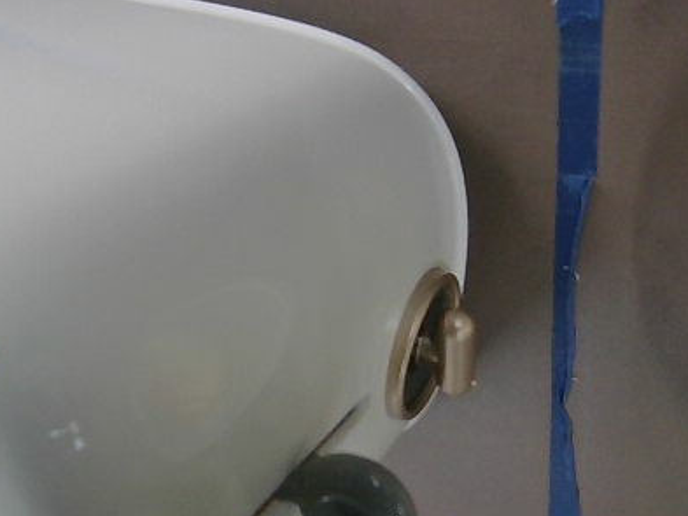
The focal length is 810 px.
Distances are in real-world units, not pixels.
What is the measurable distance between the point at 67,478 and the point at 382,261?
9.1cm

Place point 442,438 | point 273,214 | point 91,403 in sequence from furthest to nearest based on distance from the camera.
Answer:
point 442,438 → point 273,214 → point 91,403

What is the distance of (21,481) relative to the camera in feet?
0.362

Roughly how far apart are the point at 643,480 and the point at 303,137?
149 mm

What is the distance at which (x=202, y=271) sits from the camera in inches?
5.42

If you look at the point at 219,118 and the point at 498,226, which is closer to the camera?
the point at 219,118

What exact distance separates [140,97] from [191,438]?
7.4cm

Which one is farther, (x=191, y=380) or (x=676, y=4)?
(x=676, y=4)

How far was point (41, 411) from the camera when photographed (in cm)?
11.2

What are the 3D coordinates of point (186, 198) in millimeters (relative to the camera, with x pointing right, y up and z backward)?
(-28, 11, -142)

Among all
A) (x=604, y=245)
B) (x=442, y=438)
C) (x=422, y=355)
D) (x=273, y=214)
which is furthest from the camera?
(x=442, y=438)

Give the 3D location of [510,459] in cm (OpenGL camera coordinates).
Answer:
(5.3, -6.4, -26.4)

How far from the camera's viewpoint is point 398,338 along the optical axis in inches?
7.52

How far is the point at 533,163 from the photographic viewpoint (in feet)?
0.733

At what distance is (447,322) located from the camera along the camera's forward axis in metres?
0.198

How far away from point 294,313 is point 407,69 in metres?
0.101

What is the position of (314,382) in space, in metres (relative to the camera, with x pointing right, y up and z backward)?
(-0.006, -0.025, -0.160)

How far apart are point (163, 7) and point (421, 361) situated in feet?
0.427

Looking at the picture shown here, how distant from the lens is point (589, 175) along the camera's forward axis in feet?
0.716

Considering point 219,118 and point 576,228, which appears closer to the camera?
point 219,118

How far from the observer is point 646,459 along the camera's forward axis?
241 mm

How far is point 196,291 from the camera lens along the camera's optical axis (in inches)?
5.34

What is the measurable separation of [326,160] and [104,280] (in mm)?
66
